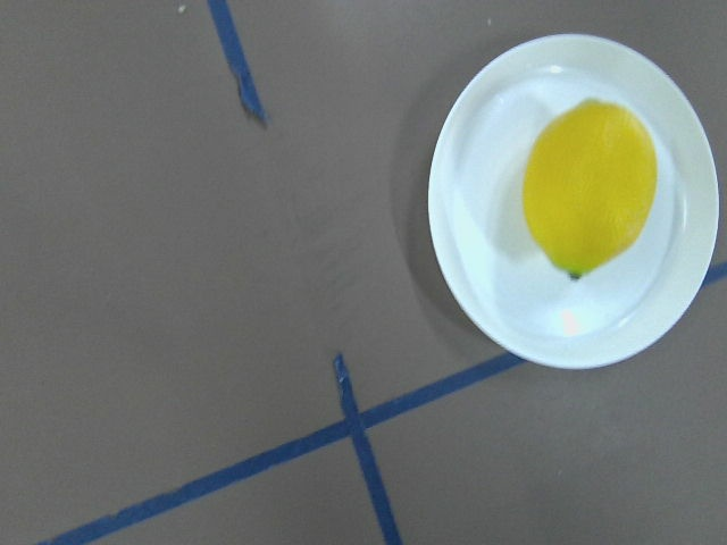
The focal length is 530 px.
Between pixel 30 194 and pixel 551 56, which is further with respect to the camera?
pixel 551 56

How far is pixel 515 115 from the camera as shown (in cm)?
31.0

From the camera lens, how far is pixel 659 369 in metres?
0.337

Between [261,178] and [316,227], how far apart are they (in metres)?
0.040

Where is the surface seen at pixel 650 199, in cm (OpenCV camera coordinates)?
(15.4, -4.1, 28.4)

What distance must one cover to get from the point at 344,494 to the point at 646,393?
20.0 centimetres

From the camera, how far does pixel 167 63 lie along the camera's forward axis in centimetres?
28.1

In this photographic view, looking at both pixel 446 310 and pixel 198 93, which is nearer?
pixel 198 93

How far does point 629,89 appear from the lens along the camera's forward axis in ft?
1.051

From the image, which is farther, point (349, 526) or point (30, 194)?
point (349, 526)

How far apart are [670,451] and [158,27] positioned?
15.63 inches

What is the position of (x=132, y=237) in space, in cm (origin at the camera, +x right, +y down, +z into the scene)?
(-12.2, -2.0, 27.8)

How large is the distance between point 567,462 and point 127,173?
0.305 m

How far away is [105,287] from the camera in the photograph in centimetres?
27.6

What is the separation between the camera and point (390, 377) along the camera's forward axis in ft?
0.997

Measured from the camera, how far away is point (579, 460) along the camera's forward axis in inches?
12.85

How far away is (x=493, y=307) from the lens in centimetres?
31.0

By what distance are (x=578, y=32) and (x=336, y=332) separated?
23.4 centimetres

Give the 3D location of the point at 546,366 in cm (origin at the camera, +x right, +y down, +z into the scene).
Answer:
(11.2, 5.5, 32.3)

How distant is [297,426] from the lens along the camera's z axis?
29.4cm

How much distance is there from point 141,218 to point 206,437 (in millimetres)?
122
